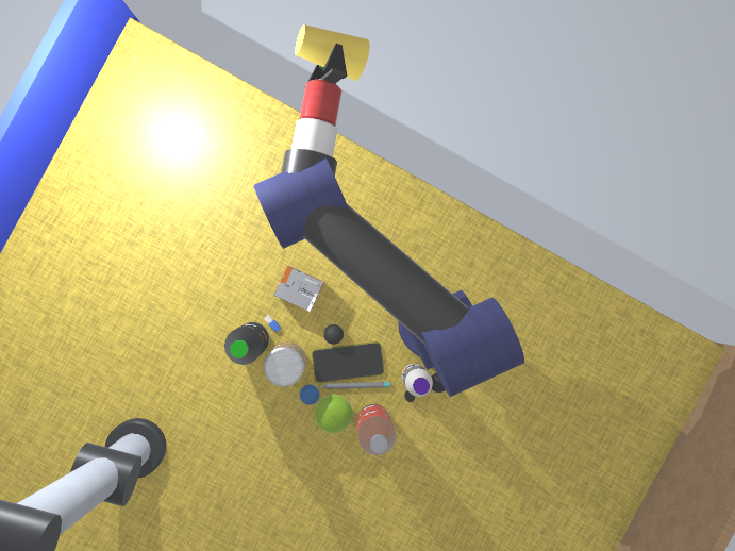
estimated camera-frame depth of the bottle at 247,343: 4.1 ft
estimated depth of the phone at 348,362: 4.7 ft
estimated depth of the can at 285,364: 4.3 ft
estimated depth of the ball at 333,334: 4.6 ft
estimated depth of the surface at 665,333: 4.8 ft
